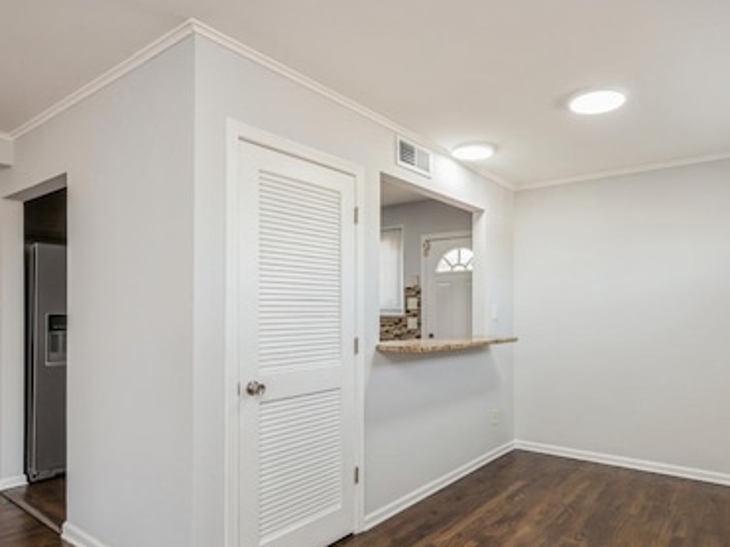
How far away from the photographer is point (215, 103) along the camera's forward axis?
7.70 feet

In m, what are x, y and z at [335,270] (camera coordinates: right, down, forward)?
(-0.14, 0.00, 2.84)

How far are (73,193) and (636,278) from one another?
392cm

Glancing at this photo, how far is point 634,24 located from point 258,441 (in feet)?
8.00

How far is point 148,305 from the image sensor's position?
7.97 ft

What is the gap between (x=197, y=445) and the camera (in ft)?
7.04

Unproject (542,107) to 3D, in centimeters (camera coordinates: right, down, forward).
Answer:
(104, -94, 296)

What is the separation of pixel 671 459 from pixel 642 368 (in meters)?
0.74

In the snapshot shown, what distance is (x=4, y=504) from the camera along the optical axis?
3.51 meters

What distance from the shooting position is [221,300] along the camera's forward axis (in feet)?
7.49

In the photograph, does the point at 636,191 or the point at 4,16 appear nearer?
the point at 4,16

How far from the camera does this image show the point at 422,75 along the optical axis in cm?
266

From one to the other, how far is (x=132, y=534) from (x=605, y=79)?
3.21 meters

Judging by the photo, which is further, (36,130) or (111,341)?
(36,130)

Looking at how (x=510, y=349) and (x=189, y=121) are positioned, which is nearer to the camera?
(x=189, y=121)

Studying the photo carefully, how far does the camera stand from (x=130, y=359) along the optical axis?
2.52 m

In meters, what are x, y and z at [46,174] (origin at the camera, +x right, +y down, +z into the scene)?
(-1.86, -0.56, 3.35)

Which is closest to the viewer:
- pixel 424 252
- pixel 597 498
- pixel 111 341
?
pixel 111 341

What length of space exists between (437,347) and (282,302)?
3.81ft

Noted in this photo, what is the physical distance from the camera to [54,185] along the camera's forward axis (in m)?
3.42

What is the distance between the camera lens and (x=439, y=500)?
3313mm

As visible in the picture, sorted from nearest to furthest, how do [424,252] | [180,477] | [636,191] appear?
[180,477], [636,191], [424,252]

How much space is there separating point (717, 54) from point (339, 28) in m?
1.71
